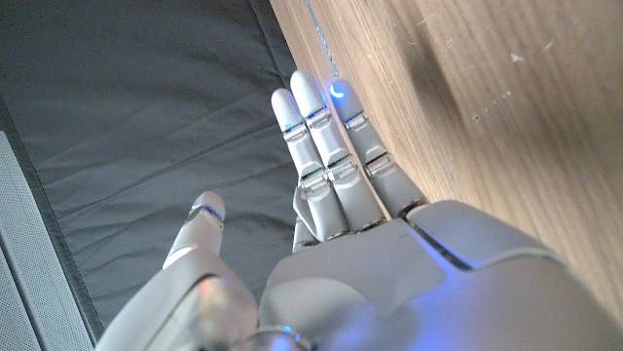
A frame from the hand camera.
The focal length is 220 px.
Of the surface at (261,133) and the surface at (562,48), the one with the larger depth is the surface at (261,133).
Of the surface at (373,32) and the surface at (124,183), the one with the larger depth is the surface at (124,183).
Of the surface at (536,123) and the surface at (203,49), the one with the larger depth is the surface at (203,49).
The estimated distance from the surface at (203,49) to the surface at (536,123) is 0.737 m.
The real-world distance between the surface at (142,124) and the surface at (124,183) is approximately 0.172 m.
